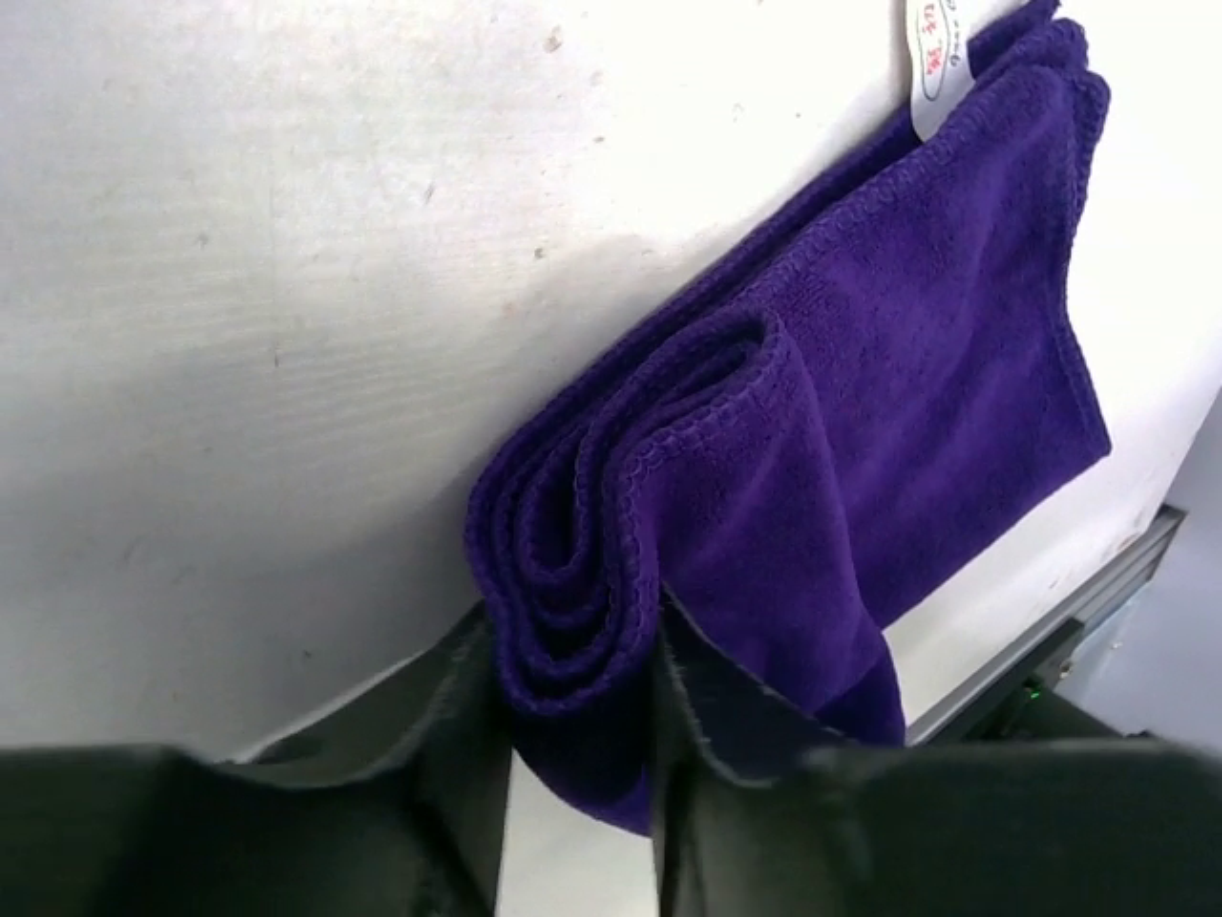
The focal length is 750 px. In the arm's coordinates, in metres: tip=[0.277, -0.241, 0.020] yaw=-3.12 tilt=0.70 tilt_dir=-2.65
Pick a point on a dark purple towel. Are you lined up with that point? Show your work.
Dark purple towel: at (854, 402)
Going straight down, the gripper lands at: (549, 557)
Error right in the image ≈ 0.075 m
Error up in the image ≈ 0.020 m
Image right, in the arm's axes = (cos(yaw), sin(yaw)) = (cos(-3.12), sin(-3.12)) = (-1.000, -0.022)
Image up, in the arm's axes = (-sin(yaw), cos(yaw)) = (0.022, -1.000)
Move = error right × image right + error up × image up = 0.075 × (-1.000, -0.022) + 0.020 × (0.022, -1.000) = (-0.075, -0.022) m
New position = tip + move = (0.277, -0.241) + (-0.075, -0.022) = (0.202, -0.263) m
Distance to move = √((-0.075)² + (-0.022)²) = 0.078 m
Lined up (within 0.02 m)? 0.078 ≥ 0.02, so no
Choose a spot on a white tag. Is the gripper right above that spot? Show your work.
White tag: at (944, 81)
Going straight down, the gripper lands at: (549, 557)
Error right in the image ≈ 0.111 m
Error up in the image ≈ 0.087 m
Image right, in the arm's axes = (cos(yaw), sin(yaw)) = (cos(-3.12), sin(-3.12)) = (-1.000, -0.022)
Image up, in the arm's axes = (-sin(yaw), cos(yaw)) = (0.022, -1.000)
Move = error right × image right + error up × image up = 0.111 × (-1.000, -0.022) + 0.087 × (0.022, -1.000) = (-0.109, -0.089) m
New position = tip + move = (0.277, -0.241) + (-0.109, -0.089) = (0.168, -0.330) m
Distance to move = √((-0.109)² + (-0.089)²) = 0.141 m
Lined up (within 0.02 m)? 0.141 ≥ 0.02, so no
